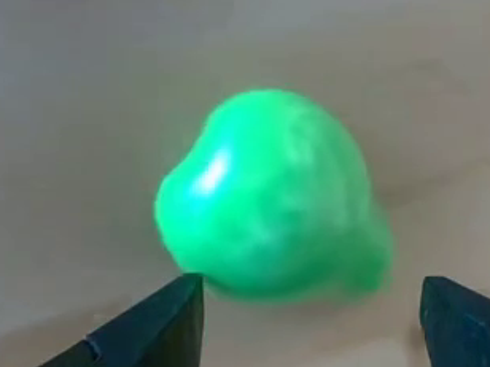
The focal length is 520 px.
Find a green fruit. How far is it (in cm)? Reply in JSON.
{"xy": [271, 224], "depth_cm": 10.1}
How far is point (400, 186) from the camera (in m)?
0.132
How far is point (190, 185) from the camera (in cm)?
10.6
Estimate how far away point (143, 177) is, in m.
0.113
